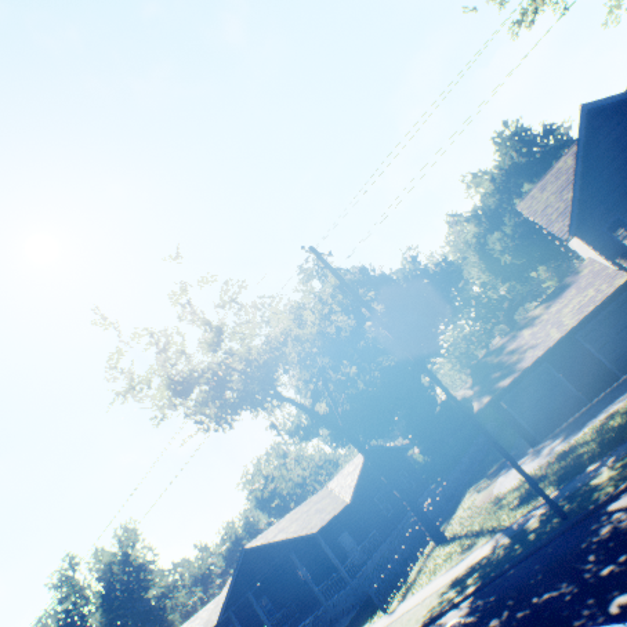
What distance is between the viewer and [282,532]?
28880mm

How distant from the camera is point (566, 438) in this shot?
20708mm

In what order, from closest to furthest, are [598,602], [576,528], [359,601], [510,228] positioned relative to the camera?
[598,602] < [576,528] < [359,601] < [510,228]

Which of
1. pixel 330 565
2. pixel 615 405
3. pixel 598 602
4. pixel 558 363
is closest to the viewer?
pixel 598 602

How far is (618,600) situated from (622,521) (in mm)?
2858

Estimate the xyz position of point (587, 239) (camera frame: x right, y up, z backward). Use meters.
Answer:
(14.73, 3.96, -22.97)

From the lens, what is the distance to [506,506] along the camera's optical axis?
1884 centimetres

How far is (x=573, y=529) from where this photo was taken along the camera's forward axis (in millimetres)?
11940

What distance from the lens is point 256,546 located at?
94.0ft

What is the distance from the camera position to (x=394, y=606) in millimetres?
19397

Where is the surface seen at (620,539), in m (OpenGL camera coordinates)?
(6.84, -5.00, -9.63)

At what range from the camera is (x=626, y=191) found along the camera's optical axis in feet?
72.1

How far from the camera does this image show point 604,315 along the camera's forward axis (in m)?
22.8

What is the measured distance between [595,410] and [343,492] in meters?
18.2

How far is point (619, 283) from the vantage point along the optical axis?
21.3 meters

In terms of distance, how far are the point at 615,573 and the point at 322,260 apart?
1211cm

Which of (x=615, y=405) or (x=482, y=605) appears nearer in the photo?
(x=482, y=605)

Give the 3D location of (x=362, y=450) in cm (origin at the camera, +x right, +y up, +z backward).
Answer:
(281, -763, -2468)

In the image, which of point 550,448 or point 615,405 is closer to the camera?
point 615,405

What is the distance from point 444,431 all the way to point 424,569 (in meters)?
34.4

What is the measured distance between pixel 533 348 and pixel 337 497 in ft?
56.7

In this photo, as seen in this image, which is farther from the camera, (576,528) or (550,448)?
(550,448)

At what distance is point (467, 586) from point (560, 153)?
2357 inches
